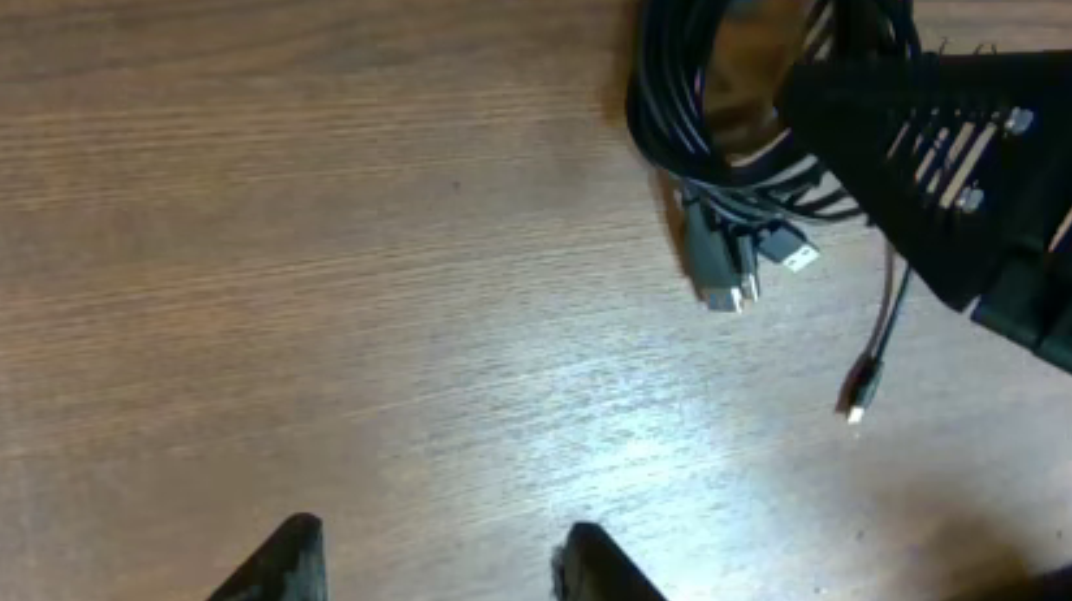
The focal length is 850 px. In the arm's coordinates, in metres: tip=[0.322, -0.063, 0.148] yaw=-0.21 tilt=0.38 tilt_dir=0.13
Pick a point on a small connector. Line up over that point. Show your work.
Small connector: at (787, 248)
Going straight down, the gripper lands at: (259, 207)
Offset right in the image ≈ 0.180 m
Offset up in the image ≈ -0.029 m
Image right, in the arm's axes = (cos(yaw), sin(yaw)) = (cos(-0.21), sin(-0.21)) = (0.978, -0.208)
Image up, in the arm's axes = (-sin(yaw), cos(yaw)) = (0.208, 0.978)
Move = offset right × image right + offset up × image up = 0.180 × (0.978, -0.208) + (-0.029) × (0.208, 0.978) = (0.170, -0.066) m
Goal = tip + move = (0.322, -0.063) + (0.170, -0.066) = (0.492, -0.129) m
Length of the move = √(0.170² + (-0.066)²) = 0.182 m
Lined up before the move (within 0.02 m)? 0.182 ≥ 0.02, so no
